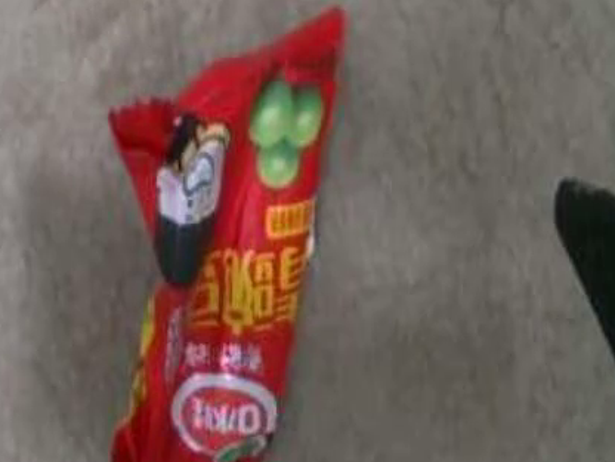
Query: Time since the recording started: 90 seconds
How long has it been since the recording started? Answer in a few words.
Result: 90 seconds
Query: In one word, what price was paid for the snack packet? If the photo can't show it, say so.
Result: Unknown
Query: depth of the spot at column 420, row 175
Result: 13.9 cm
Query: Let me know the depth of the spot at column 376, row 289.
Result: 13.9 cm
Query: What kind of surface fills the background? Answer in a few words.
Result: A plain greyish-beige surface
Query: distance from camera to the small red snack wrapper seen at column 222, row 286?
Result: 13.1 cm
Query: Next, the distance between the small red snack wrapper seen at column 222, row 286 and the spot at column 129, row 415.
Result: 2.7 cm
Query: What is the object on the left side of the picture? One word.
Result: Wrapper
